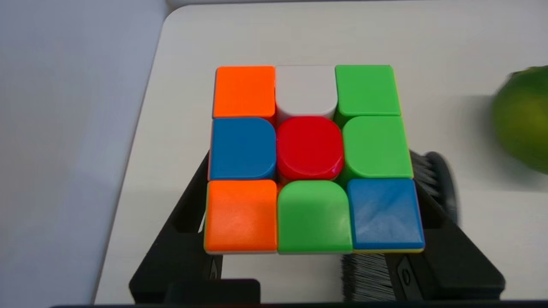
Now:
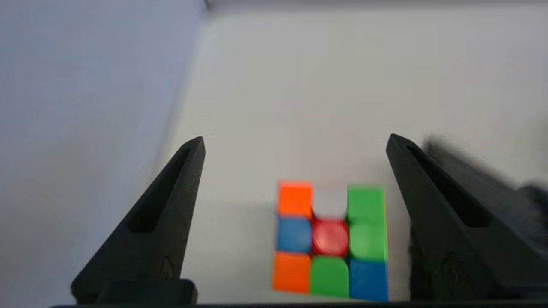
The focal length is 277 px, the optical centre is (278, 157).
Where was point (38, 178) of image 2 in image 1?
[12, 164]
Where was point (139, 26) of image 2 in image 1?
[98, 26]
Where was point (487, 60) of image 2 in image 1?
[414, 50]
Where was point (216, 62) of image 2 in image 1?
[177, 56]
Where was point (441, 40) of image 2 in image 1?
[377, 33]
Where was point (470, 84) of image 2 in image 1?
[400, 72]
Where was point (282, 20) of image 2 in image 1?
[237, 16]
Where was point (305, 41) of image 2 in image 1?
[258, 35]
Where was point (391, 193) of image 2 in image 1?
hidden
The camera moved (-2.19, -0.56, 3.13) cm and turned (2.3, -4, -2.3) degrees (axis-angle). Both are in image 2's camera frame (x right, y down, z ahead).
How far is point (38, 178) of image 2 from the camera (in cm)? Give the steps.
Match in image 1: (12, 164)
Lens distortion: small
With the camera's turn undone = (12, 164) rotated by (-2.3, 4, 2.3) degrees = (46, 165)
Disparity in y = 165 − 178 = -13 px
Pixels from centre = 165 − 157 = 8 px
Depth = (focal length × move down − pixels from centre × move ahead) / disparity = (277 × (-0.56) − 8 × 3.13) / (-13) = (-155.12 − 25.04) / (-13) = -180.16 / (-13) = 13.9 cm
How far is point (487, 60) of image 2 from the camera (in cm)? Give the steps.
Match in image 1: (414, 50)
Lens distortion: small
With the camera's turn undone = (414, 50) rotated by (-2.3, 4, 2.3) degrees = (441, 65)
Disparity in x = 441 − 487 = -46 px
Pixels from centre = 441 − 278 = 163 px
Depth = (focal length × move right − pixels from centre × move ahead) / disparity = (277 × (-2.19) − 163 × 3.13) / (-46) = (-606.63 − 510.19) / (-46) = -1116.82 / (-46) = 24.3 cm
